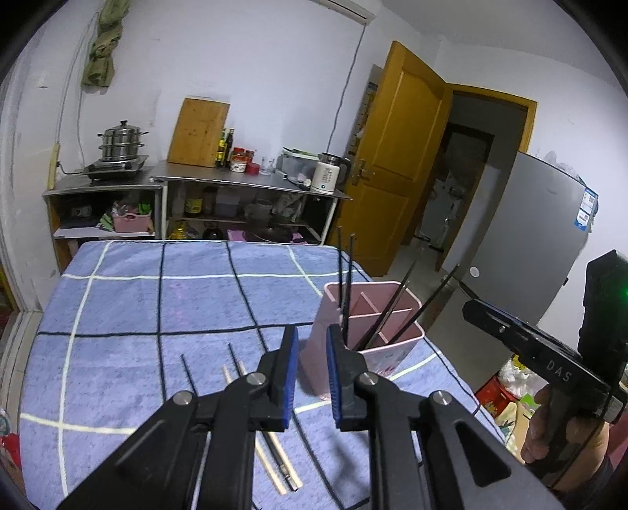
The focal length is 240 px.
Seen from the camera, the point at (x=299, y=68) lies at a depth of 4.1 feet.
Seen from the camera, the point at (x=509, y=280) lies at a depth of 2.8 feet.
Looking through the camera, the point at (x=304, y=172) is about 4.9 feet away.
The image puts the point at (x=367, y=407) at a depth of 0.2 feet.
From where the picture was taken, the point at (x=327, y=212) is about 5.1 feet away.
